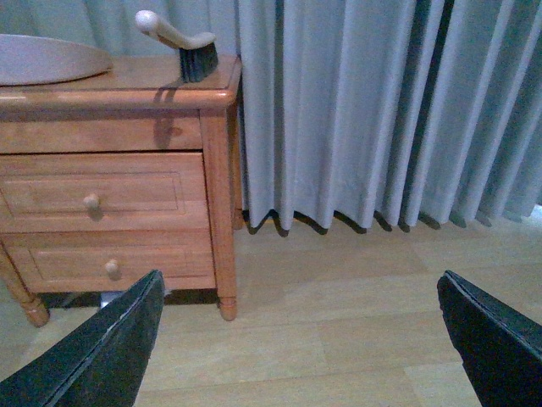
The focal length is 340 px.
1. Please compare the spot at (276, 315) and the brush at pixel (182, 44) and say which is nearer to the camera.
brush at pixel (182, 44)
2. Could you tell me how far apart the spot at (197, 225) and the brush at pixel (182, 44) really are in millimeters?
294
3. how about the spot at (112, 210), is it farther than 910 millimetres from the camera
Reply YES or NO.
NO
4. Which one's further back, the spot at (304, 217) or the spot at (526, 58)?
spot at (304, 217)
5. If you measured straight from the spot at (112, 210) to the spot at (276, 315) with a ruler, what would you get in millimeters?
439
